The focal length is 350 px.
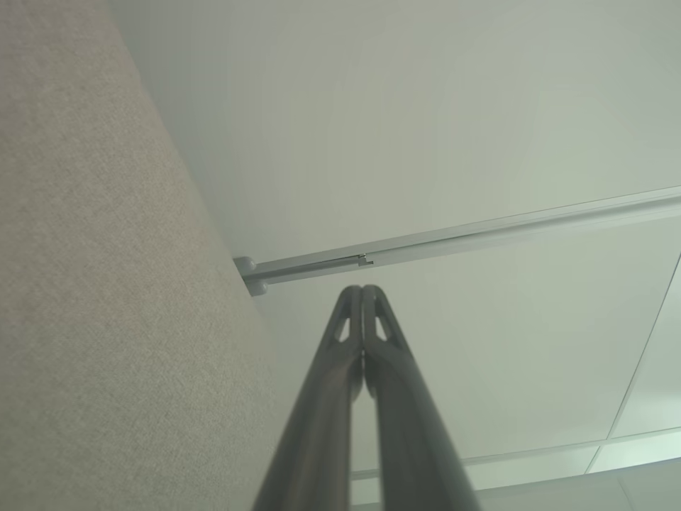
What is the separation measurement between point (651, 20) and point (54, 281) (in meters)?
0.755

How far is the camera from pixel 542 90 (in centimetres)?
53.6

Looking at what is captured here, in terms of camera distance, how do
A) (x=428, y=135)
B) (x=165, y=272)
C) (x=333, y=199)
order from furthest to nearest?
(x=333, y=199), (x=428, y=135), (x=165, y=272)

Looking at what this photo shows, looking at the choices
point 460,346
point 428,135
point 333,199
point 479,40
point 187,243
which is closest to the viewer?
point 187,243

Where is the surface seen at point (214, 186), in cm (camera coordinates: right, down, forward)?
(-24.5, -13.4, 70.2)

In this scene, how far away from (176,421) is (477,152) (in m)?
0.599

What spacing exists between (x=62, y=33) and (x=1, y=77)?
0.184 ft

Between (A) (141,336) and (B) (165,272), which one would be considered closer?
(A) (141,336)

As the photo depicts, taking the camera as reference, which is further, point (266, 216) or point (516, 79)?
point (266, 216)

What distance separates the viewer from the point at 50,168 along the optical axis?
0.169 m

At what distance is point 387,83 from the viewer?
56.2 centimetres

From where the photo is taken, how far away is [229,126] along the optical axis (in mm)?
626

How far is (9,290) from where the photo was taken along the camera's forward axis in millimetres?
143

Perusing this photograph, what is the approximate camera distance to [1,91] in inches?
5.91

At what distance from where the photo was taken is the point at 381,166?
25.69 inches

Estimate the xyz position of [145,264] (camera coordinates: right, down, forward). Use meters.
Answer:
(-0.118, 0.005, 0.220)

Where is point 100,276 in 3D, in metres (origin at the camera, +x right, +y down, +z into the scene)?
(-0.123, 0.011, 0.187)

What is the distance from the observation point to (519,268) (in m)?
0.753

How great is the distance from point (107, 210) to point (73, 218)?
0.023 metres

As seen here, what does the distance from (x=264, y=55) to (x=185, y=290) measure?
1.485 feet

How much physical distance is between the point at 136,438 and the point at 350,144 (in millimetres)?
545

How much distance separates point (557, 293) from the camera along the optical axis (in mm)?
772

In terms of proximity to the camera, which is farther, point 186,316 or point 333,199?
point 333,199
